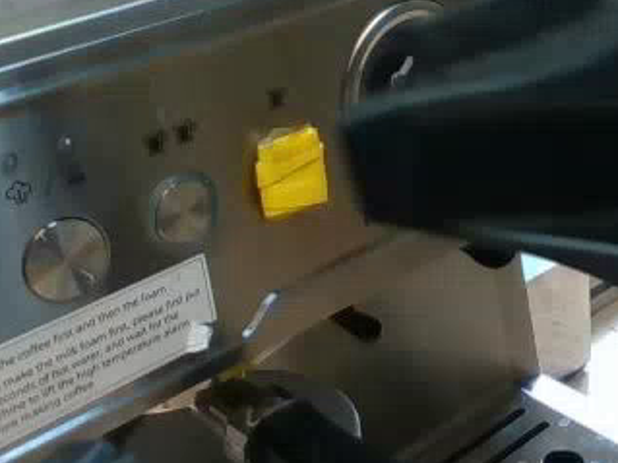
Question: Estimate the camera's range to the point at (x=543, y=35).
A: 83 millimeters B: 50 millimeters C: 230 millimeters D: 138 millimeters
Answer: C

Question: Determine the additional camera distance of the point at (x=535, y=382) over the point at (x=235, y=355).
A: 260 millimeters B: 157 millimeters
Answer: A

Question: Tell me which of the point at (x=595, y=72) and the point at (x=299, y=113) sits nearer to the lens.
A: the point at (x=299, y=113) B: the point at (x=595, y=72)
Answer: B

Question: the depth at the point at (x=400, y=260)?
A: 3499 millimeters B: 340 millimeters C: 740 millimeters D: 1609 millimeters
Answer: B

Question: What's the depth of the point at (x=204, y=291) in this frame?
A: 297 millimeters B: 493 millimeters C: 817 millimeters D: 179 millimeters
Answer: A

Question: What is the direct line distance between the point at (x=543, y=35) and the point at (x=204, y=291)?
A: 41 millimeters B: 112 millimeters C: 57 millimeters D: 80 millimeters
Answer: B

